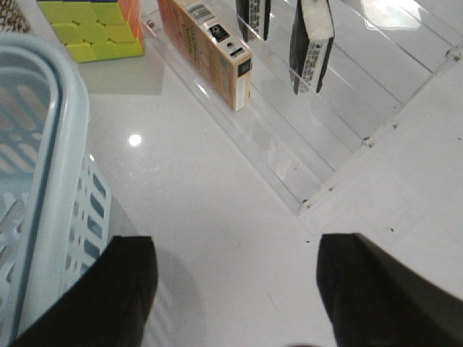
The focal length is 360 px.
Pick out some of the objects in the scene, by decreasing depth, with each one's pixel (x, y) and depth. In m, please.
- clear acrylic display rack: [383, 52]; 0.469 m
- yellow cube puzzle: [93, 30]; 0.415 m
- orange cardboard box: [223, 60]; 0.363 m
- light blue plastic basket: [55, 202]; 0.192 m

